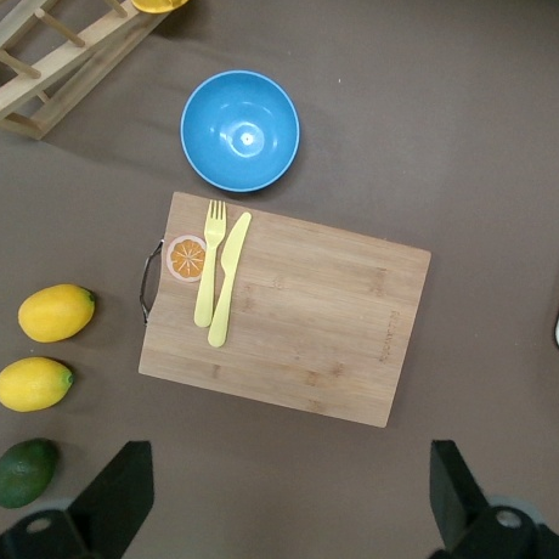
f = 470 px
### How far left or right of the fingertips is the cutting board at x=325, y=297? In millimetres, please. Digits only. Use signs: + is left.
-13

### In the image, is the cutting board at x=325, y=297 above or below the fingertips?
above

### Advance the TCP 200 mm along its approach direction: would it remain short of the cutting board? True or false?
true

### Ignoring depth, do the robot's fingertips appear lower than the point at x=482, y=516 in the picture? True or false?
false

